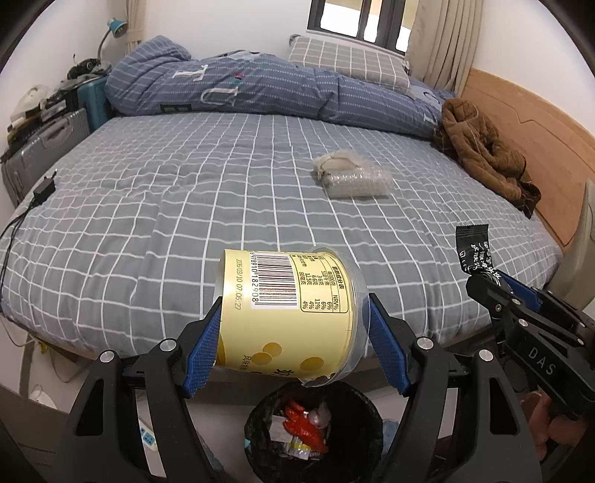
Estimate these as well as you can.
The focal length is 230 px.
Is the black-lined trash bin at (316, 427) in excess of 70 centimeters from the lens?
A. Yes
B. No
=> B. No
Is the spot at pixel (106, 168) in excess of 70 centimeters from the lens?
A. Yes
B. No
=> B. No
Is the grey checked sheet at (186, 186) in excess of 58 centimeters from the lens?
A. No
B. Yes
=> A. No
Is the spot at pixel (321, 128) in excess of 190 centimeters from the lens?
A. Yes
B. No
=> B. No
Is the spot at pixel (471, 167) in excess of 34 centimeters from the lens?
A. No
B. Yes
=> B. Yes
Is the spot at pixel (305, 222) in excess of 60 centimeters from the lens?
A. No
B. Yes
=> A. No
